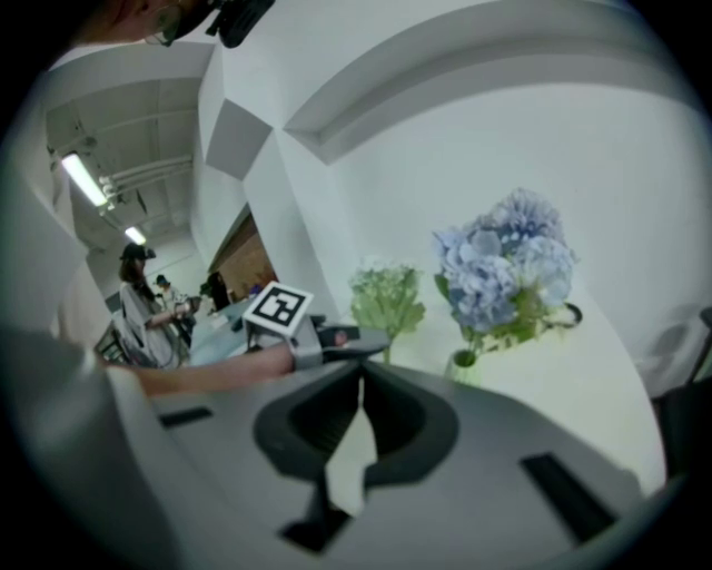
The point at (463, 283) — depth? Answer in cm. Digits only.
8.3

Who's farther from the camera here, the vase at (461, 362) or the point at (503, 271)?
vase at (461, 362)

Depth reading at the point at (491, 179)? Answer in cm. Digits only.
32.9

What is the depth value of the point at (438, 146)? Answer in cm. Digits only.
36.2

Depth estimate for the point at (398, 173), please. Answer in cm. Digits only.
46.0

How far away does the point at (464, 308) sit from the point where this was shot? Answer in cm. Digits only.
8.4

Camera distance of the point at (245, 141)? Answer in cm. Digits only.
45.3

